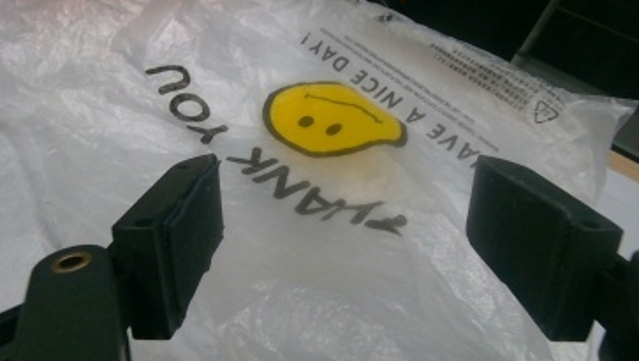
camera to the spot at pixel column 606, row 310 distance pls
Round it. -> 0.07m
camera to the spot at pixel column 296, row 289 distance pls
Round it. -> 0.20m
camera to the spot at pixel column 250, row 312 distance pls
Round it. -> 0.18m
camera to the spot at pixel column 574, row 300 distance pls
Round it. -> 0.07m
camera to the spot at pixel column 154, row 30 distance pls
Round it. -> 0.36m
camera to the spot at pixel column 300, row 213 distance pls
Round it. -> 0.23m
